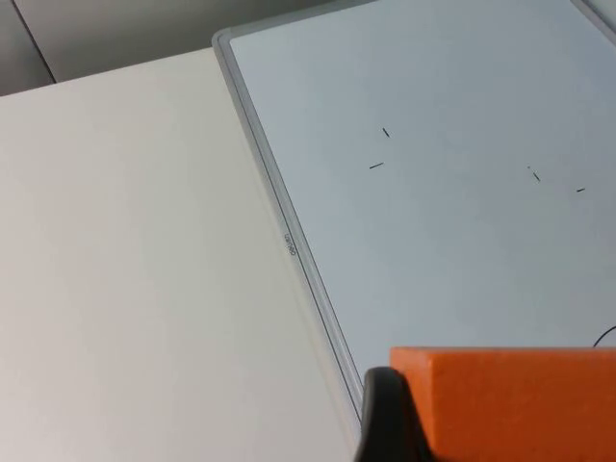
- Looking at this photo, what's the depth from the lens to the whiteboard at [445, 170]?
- 0.519 metres
